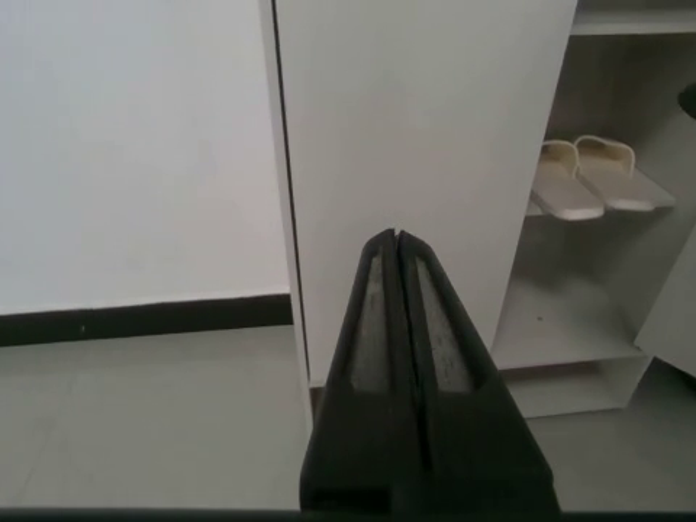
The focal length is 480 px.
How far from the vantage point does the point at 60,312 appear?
0.817m

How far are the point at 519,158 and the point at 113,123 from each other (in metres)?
0.529

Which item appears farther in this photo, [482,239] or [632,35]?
[632,35]

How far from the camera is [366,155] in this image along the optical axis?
1.355 ft

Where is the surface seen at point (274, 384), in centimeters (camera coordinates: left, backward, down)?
(12.1, -78.8, 20.5)

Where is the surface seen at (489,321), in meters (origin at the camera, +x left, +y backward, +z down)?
(-0.172, -0.573, 0.073)

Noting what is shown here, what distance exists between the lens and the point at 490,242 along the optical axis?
1.635 feet

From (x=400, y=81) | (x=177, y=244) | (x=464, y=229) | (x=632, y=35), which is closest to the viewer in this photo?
(x=400, y=81)

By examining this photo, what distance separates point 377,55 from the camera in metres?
0.364

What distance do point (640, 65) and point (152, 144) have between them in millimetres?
675

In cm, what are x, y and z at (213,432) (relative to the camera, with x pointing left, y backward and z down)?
(20.5, -72.6, 26.2)

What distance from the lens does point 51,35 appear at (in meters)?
0.584

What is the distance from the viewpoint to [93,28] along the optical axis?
58.3 centimetres

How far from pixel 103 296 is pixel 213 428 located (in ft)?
0.980

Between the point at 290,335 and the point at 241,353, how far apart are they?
0.299 feet

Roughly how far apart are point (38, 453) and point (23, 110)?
0.490 m

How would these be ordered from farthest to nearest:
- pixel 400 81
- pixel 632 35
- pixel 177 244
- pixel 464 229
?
pixel 177 244, pixel 632 35, pixel 464 229, pixel 400 81

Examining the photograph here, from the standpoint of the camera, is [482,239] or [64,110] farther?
[64,110]

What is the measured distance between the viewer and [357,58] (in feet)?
1.191

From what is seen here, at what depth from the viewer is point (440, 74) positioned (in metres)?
0.381

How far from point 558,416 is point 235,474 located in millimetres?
501

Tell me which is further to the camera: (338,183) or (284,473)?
(284,473)

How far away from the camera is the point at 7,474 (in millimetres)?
686
